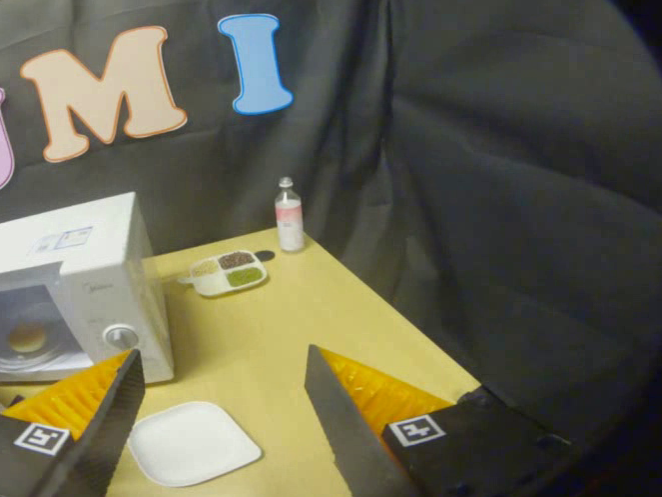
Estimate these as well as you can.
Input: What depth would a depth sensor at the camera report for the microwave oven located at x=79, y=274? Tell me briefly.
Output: 25.5 cm from the camera.
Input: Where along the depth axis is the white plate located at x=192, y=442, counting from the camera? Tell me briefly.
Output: Somewhere near 30.2 cm.
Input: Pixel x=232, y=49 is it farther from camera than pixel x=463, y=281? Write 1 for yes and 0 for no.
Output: 0
